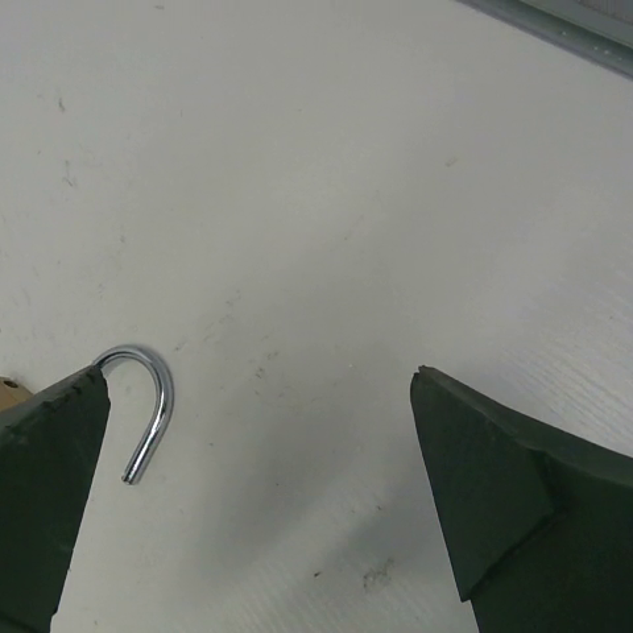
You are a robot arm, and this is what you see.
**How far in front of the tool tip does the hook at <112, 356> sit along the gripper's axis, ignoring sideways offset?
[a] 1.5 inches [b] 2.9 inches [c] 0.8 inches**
[b]

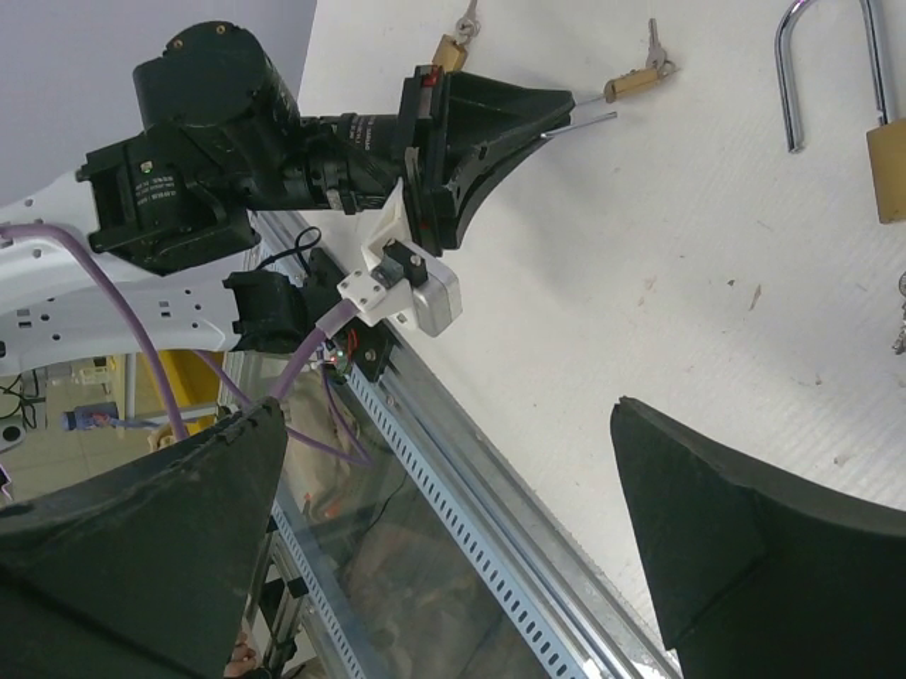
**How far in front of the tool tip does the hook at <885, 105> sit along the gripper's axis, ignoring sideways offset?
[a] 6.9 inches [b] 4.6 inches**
[a]

